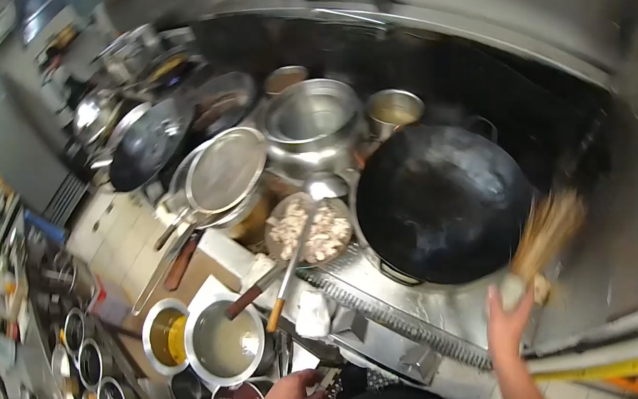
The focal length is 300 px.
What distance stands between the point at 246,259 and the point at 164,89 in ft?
3.740

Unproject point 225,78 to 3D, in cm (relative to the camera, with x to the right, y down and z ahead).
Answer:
(-44.4, -54.9, 122.5)

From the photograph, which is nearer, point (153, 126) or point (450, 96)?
point (450, 96)

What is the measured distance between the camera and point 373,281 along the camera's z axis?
74.9 centimetres

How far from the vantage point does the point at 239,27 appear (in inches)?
46.43

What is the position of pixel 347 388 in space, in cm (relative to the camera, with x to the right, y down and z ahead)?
(9.9, 87.8, 118.2)

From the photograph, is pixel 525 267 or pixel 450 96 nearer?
pixel 525 267

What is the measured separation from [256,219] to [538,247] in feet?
2.190

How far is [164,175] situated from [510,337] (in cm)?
104.8

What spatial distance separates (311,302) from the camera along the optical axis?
619mm

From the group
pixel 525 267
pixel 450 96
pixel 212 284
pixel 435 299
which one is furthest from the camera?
pixel 212 284

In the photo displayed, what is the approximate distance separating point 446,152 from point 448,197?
0.135 m

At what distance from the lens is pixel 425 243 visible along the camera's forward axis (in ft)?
2.156

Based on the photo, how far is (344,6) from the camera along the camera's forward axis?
0.776 m

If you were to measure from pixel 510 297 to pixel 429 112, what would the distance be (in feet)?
2.155

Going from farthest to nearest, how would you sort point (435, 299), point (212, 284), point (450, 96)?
point (212, 284), point (450, 96), point (435, 299)

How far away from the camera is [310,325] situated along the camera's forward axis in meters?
0.613

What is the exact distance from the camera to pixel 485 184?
27.70 inches

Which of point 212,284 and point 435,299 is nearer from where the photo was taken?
point 435,299

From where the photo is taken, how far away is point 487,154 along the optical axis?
71.2cm

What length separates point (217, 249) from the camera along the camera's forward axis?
83.0 cm

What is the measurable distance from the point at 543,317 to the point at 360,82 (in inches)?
35.59

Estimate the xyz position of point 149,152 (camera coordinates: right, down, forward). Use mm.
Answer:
(-682, -196, 1028)
